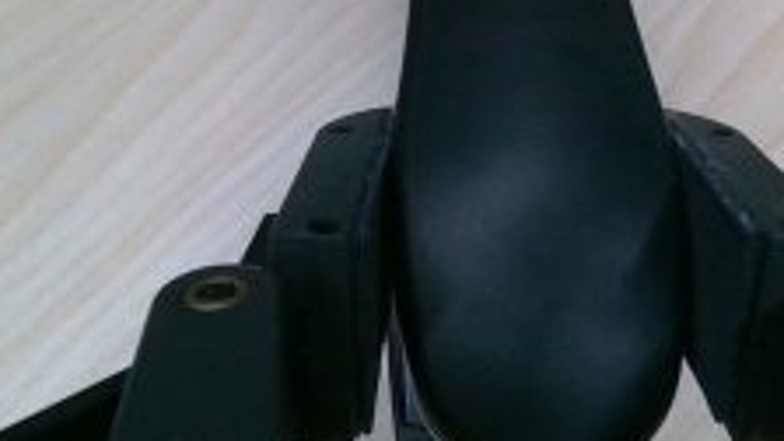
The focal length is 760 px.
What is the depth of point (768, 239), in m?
0.08
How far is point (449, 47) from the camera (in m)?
0.10
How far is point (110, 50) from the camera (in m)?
0.21
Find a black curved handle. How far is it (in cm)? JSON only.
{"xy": [537, 218], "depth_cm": 9.1}
